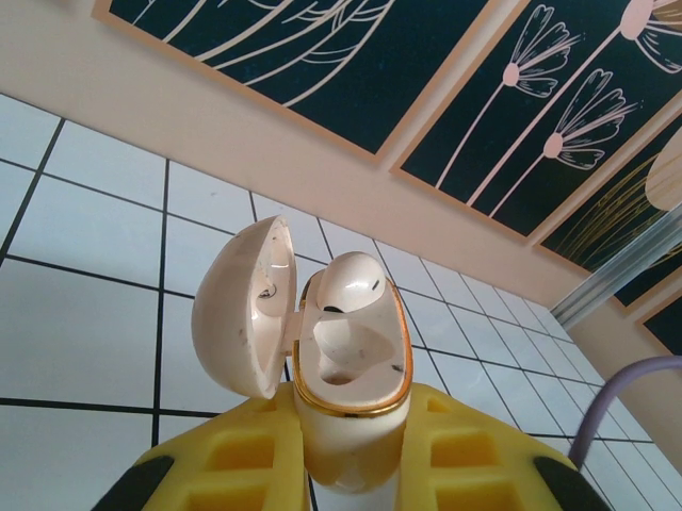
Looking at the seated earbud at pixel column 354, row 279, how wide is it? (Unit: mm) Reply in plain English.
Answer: To grasp the seated earbud at pixel column 354, row 279, the gripper must open about 15 mm.
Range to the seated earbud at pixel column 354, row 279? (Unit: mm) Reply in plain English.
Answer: The seated earbud at pixel column 354, row 279 lies at roughly 91 mm from the camera.
